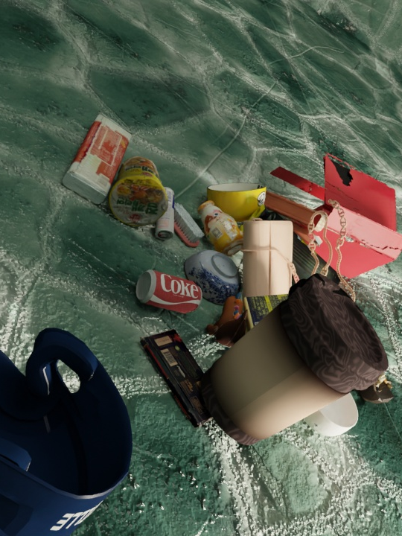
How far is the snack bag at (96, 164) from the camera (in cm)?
121.9
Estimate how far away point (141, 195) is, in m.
1.14
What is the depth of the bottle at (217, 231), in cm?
128.0
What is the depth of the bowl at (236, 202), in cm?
135.3
